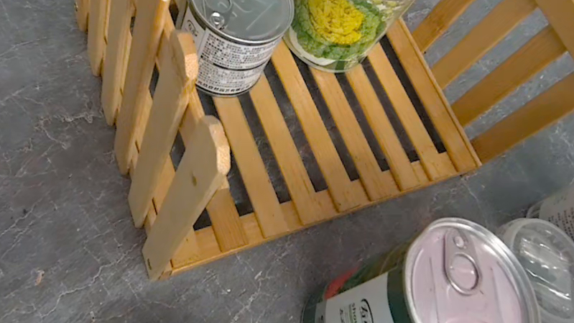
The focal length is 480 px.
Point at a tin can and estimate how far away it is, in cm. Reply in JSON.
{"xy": [426, 321], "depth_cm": 21.8}
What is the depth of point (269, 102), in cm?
36.8
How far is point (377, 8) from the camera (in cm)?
33.1
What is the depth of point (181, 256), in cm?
29.6
